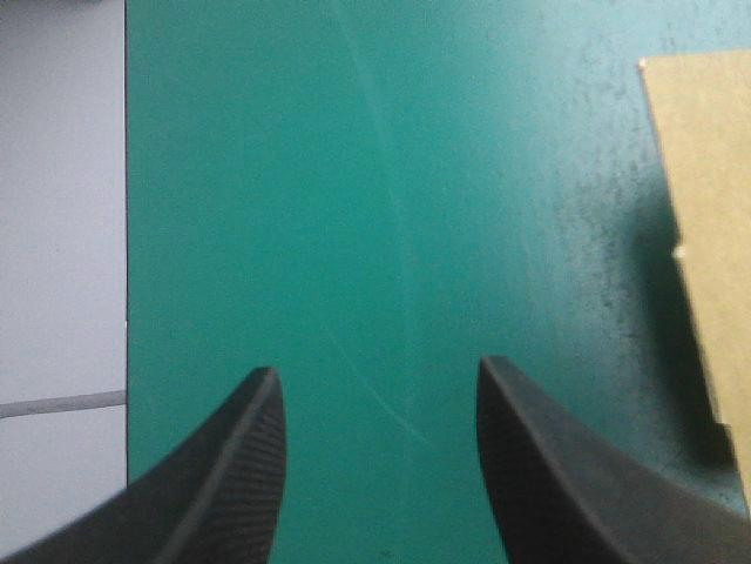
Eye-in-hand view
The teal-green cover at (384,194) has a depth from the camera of 35.1 centimeters.
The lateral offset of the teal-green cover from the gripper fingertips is 0.9 centimeters to the right.
